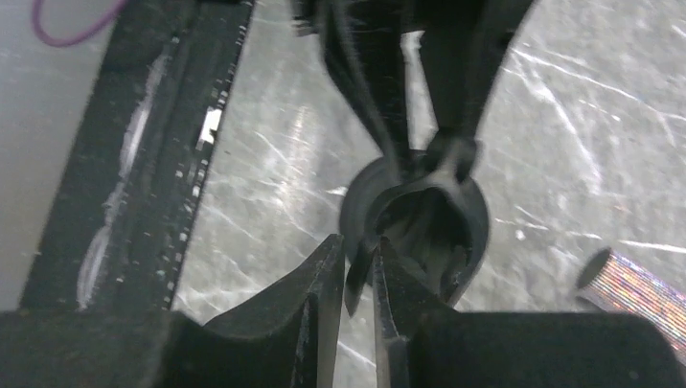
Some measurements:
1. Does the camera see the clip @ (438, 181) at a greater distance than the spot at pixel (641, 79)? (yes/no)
No.
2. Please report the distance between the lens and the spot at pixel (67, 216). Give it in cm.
Approximately 35 cm.
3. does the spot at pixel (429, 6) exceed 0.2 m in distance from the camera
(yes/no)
No.
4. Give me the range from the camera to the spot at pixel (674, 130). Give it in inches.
Close to 12 in.
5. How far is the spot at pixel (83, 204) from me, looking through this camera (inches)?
It's roughly 14 in from the lens.
